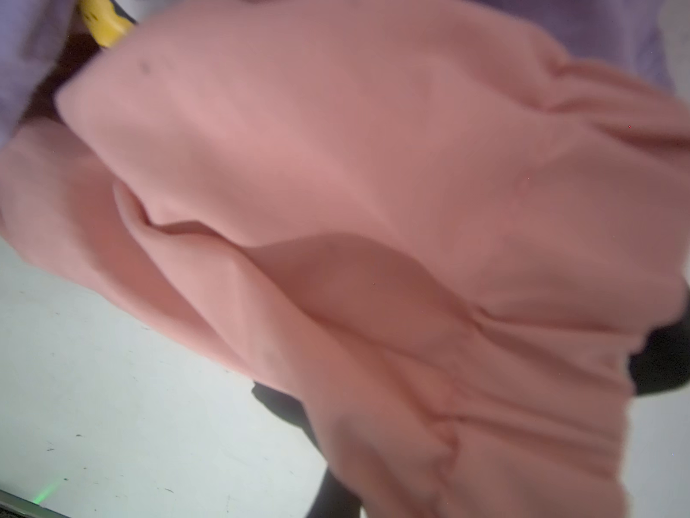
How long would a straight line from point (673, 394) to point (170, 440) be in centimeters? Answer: ~40.4 cm
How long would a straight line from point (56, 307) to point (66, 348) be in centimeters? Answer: ~4.0 cm
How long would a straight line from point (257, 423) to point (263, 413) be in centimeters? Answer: ~1.4 cm
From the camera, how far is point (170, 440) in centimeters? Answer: ~29.4 cm
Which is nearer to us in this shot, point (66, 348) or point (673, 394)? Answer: point (673, 394)
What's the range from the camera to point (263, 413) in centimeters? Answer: ~25.5 cm
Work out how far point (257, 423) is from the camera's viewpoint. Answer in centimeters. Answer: ~26.0 cm
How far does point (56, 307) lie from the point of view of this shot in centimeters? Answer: ~26.8 cm
